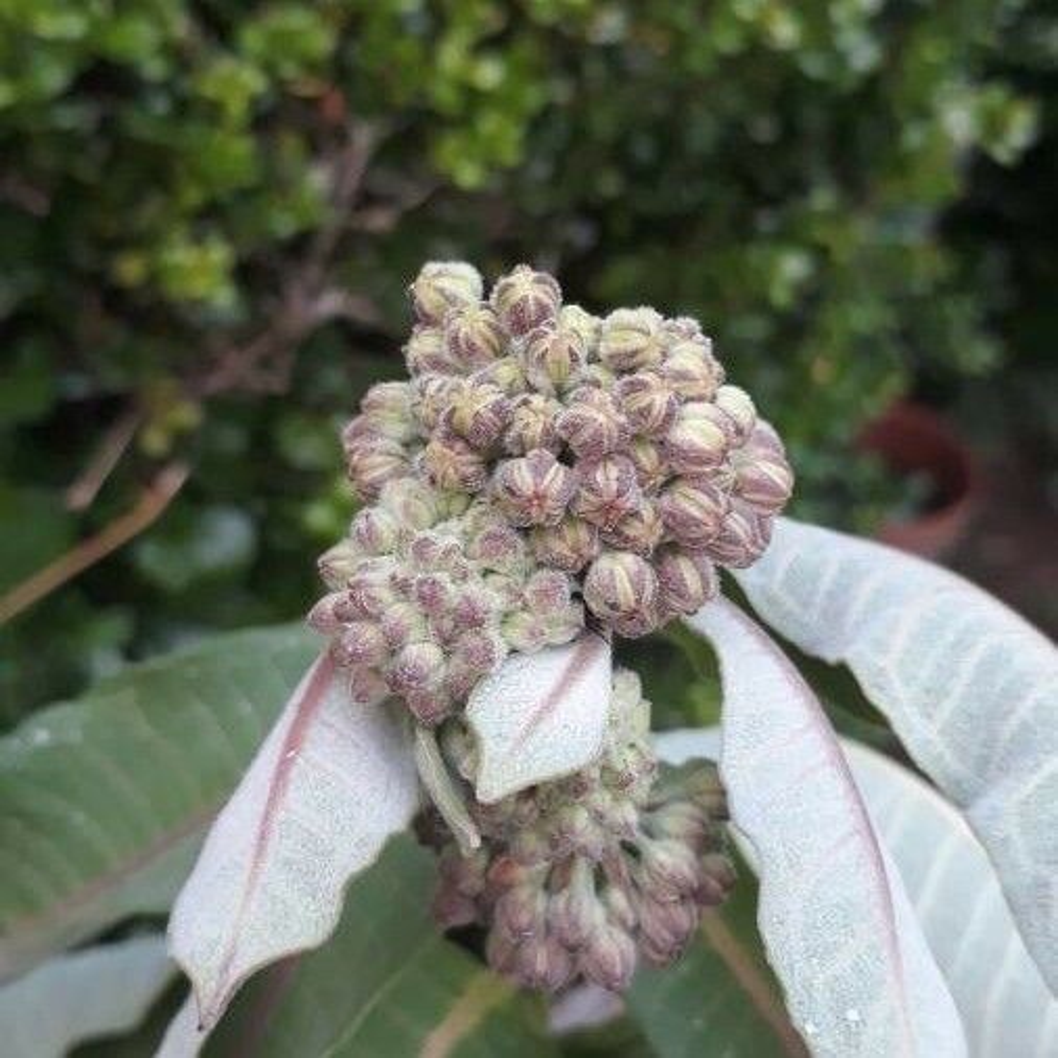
The narrow lance-shaped leaf at pixel (x=291, y=839) has a width of 1 inch.
The estimated depth of the narrow lance-shaped leaf at pixel (x=291, y=839) from the camera is 10 inches.
The distance between the lens and the unopened flower bud at pixel (x=534, y=488) is 10 inches.
